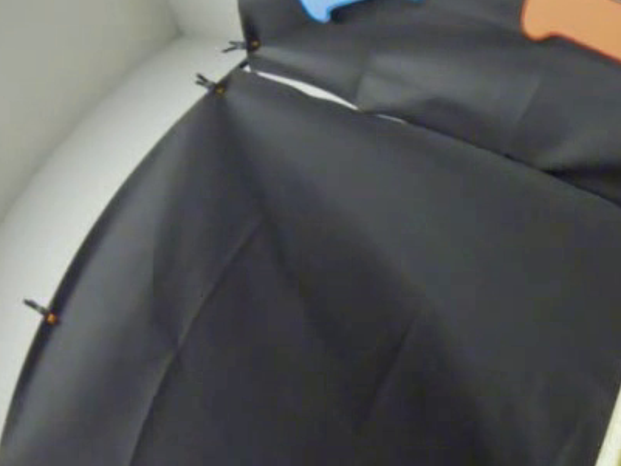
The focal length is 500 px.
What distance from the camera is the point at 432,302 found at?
88.1 cm

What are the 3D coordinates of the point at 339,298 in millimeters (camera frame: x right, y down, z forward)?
(58, 142, 965)

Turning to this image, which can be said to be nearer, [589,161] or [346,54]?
[589,161]

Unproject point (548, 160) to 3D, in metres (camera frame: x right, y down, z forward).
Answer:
(0.427, -0.169, 0.854)

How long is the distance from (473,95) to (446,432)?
71.8 cm

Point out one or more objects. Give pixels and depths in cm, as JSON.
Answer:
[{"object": "black cloth wall", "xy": [302, 366], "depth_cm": 92.8}]

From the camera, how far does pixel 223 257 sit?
1.122 metres

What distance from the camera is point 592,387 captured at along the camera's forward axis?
68.6cm

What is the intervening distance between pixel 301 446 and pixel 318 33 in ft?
3.274

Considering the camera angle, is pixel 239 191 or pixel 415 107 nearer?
pixel 415 107

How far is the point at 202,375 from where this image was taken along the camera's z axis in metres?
0.994

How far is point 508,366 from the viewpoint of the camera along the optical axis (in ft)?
2.530

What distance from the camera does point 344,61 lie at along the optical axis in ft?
3.639

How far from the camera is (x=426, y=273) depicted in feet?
2.979

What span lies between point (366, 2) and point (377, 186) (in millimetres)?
455

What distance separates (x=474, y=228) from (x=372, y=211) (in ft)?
0.708

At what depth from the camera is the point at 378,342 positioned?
89.3 centimetres
